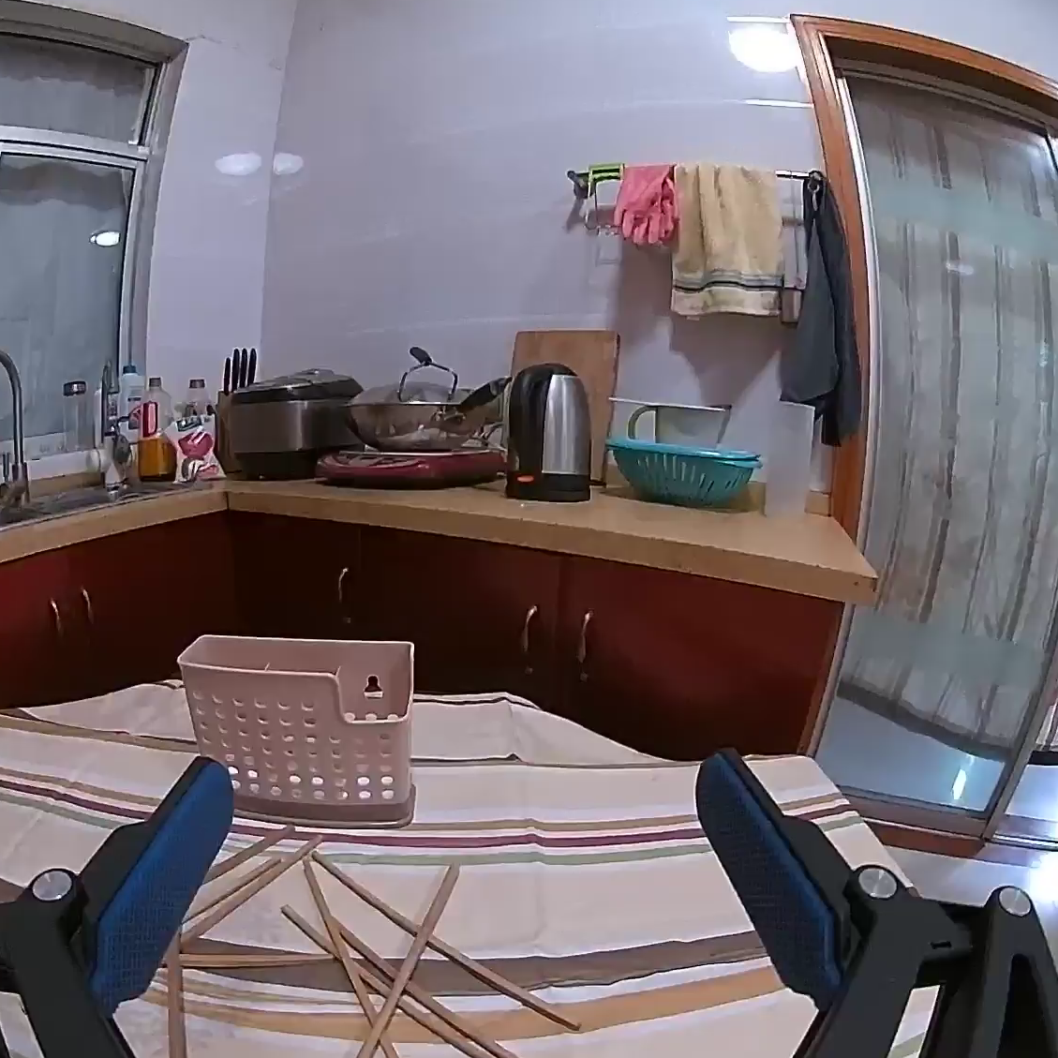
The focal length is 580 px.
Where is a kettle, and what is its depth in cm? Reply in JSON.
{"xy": [544, 412], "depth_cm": 86.9}
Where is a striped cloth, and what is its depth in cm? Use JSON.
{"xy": [597, 895], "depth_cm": 37.3}
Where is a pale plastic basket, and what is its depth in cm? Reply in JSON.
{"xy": [310, 722], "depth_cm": 41.6}
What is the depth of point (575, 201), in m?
1.088
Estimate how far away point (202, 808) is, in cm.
9.4
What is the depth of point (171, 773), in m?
0.490
